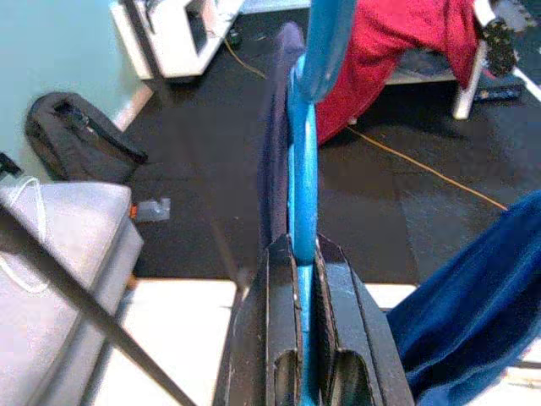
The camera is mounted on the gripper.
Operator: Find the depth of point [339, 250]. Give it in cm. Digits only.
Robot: 8.9
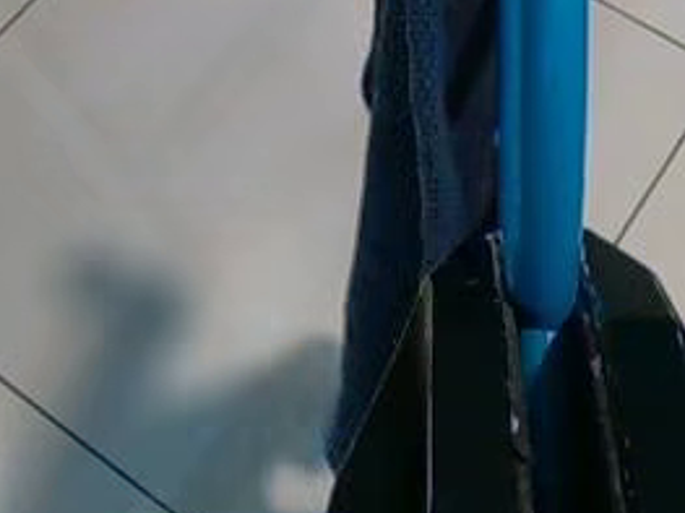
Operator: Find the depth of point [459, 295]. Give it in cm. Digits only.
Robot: 8.4
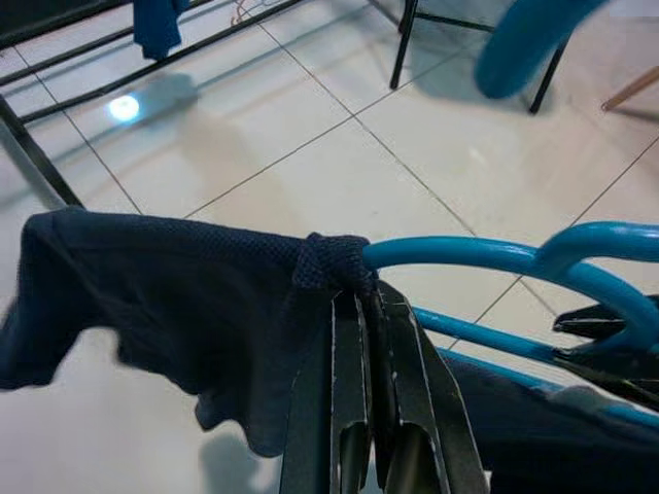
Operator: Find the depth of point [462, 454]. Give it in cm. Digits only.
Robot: 6.2
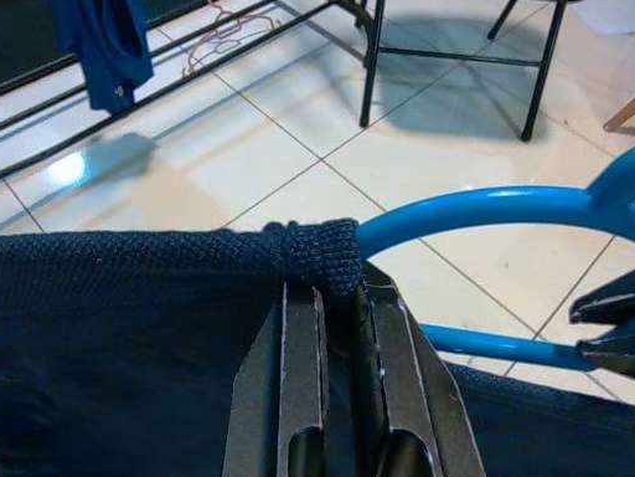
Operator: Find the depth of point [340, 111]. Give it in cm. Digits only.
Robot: 115.7
